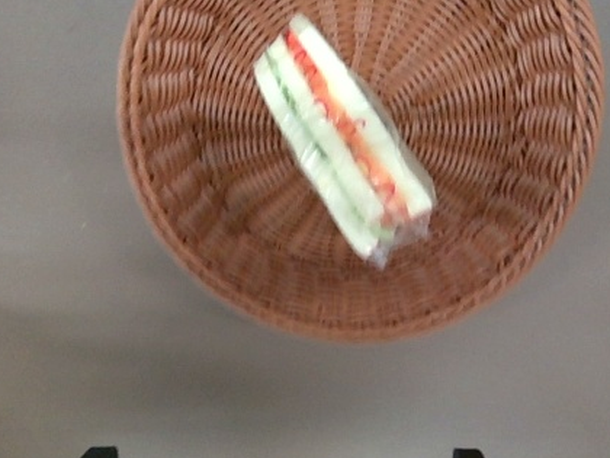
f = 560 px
Camera-to-surface at (109, 391) range, in mm?
approx. 497 millimeters

Camera-to-surface at (169, 13) range, in mm?
approx. 336 millimeters

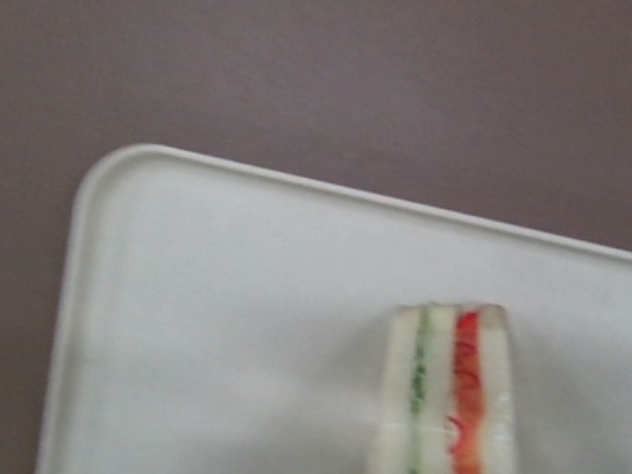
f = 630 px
Camera-to-surface at (137, 70) range, in mm?
approx. 291 millimeters

Camera-to-surface at (561, 275) range, in mm?
approx. 262 millimeters

